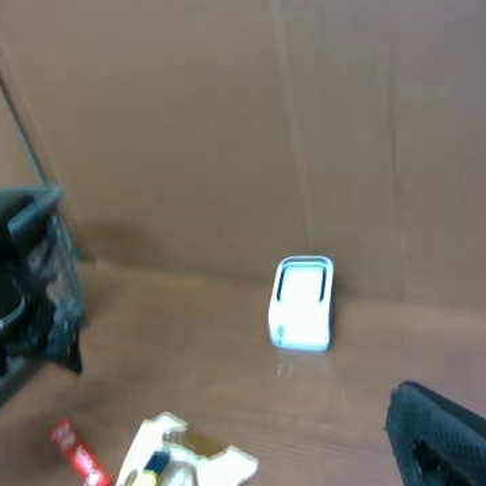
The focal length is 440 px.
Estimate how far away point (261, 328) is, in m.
0.735
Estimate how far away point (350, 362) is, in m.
0.618
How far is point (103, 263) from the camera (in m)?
1.133
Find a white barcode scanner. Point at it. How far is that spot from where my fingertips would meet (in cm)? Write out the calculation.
Where the fingertips would meet: pixel (180, 401), depth ≈ 9.5 cm
White barcode scanner: pixel (303, 296), depth ≈ 66.3 cm
Forward = object depth − fingertip depth = 66.3 − 9.5 = 56.8 cm
Right of the fingertips ≈ 18.5 cm
Down from the fingertips ≈ 4.9 cm
Total distance = √(forward² + right² + down²) = √(56.8² + 18.5² + 4.9²) = 59.9 cm
